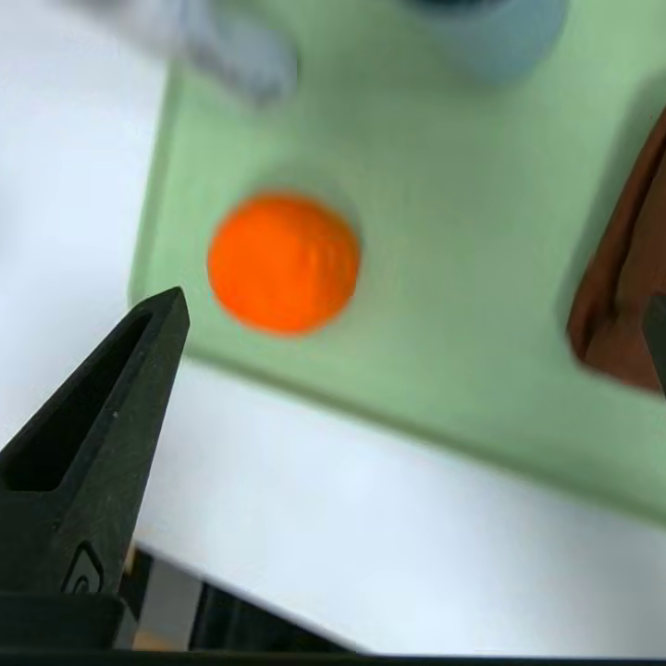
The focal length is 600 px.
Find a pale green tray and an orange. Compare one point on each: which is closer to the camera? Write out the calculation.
Pale green tray: pixel (473, 174), depth ~ 31.6 cm
Orange: pixel (284, 252), depth ~ 27.9 cm
Depths: 27.9 < 31.6
Answer: orange
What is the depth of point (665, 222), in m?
0.238
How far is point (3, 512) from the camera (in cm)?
6.9
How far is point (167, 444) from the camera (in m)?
0.396
